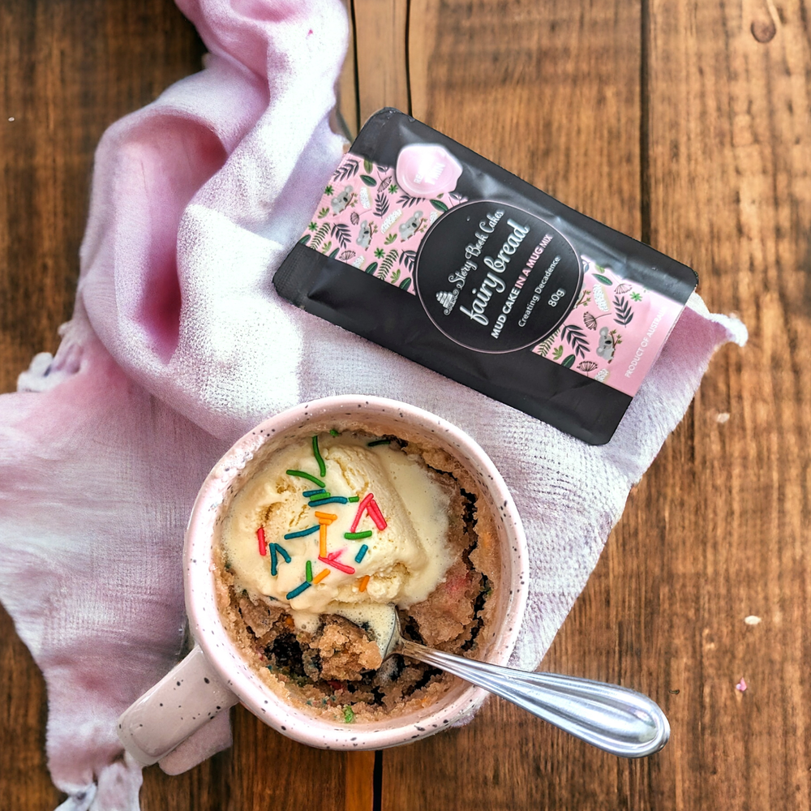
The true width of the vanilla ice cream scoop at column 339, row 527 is 69mm.
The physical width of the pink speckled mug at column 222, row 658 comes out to 98mm.
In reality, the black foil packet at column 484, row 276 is 69mm wide.
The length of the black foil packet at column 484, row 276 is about 123mm.
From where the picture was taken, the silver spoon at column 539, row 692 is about 322mm away.
